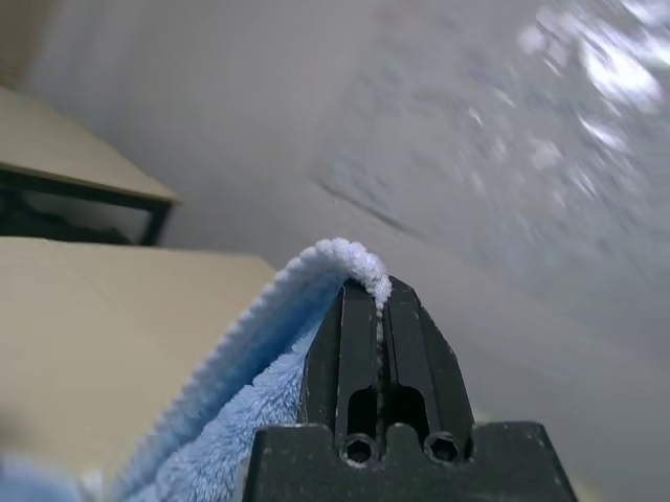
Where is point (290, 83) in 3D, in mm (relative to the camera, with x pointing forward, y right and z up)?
(1434, -135, 591)

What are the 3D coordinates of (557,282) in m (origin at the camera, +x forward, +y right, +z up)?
(1.008, 0.562, -0.076)

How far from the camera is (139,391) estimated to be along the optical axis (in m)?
0.525

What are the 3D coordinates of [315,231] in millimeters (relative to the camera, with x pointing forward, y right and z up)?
(1364, -45, 67)

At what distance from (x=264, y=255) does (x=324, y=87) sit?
2.003ft

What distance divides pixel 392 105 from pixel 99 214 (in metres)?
1.499

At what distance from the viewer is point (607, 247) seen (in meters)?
0.960

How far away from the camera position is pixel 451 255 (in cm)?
113.9

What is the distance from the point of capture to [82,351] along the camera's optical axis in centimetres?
54.0

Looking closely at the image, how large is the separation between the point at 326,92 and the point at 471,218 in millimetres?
639

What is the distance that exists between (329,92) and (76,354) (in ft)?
3.623

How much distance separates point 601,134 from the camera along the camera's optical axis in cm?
97.9

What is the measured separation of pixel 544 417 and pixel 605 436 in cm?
12.6

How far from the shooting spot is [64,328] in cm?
56.7

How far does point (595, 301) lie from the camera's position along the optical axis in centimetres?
96.8

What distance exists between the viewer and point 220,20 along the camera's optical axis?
1.603 m

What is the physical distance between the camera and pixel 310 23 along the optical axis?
1401 millimetres

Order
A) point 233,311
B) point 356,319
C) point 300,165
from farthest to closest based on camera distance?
point 300,165 → point 233,311 → point 356,319

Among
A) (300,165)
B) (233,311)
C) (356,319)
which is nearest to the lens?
(356,319)

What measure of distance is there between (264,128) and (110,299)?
959 mm

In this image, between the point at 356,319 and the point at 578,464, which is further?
the point at 578,464

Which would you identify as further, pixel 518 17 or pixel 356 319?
pixel 518 17
